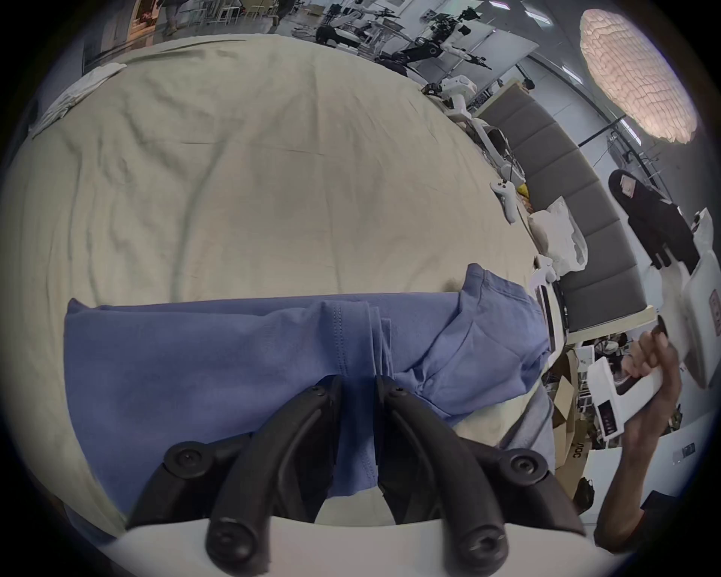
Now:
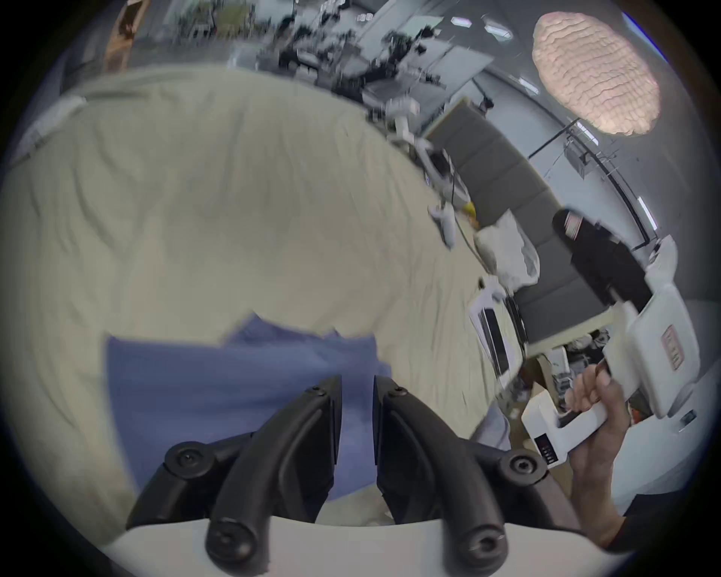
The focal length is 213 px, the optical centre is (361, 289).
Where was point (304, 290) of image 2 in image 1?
[406, 237]
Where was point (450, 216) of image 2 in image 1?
[511, 193]
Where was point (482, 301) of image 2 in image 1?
[537, 278]
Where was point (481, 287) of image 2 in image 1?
[536, 266]
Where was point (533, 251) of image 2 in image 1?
[582, 239]
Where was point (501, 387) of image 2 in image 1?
[548, 366]
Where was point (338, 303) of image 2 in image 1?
[434, 254]
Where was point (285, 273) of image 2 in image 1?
[388, 217]
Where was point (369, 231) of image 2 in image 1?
[449, 194]
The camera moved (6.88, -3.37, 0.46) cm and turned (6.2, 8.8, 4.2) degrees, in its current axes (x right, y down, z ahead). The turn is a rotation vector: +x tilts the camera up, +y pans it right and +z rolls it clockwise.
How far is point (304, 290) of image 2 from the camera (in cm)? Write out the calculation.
Same point in image 1: (406, 237)
Lens distortion: small
With the camera's turn undone = (406, 237) rotated by (-6.2, -8.8, -4.2) degrees = (369, 260)
Shift in x = 369 - 304 = 65 px
Pixels from centre = 369 - 361 = 8 px
Depth = (focal length × move right - pixels from centre × move ahead) / shift = (213 × 6.88 - 8 × 0.46) / 65 = (1465.44 - 3.68) / 65 = 1461.76 / 65 = 22.5 cm
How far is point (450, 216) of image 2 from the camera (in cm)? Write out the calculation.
Same point in image 1: (511, 193)
Lens distortion: too large to triangulate
Estimated depth ≈ 48.8 cm
